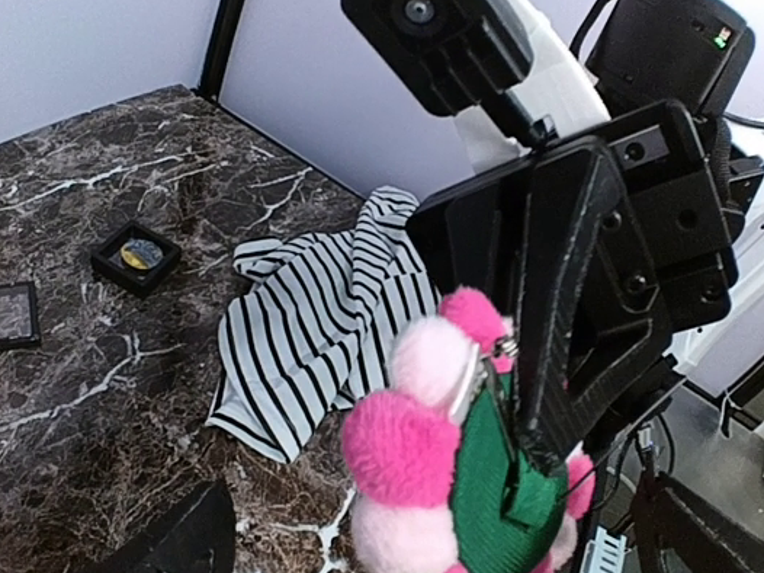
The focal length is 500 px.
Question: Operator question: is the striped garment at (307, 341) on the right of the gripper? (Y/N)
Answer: N

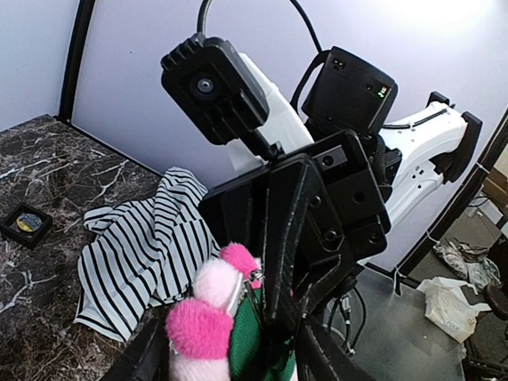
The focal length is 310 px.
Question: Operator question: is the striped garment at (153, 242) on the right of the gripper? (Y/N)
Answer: N

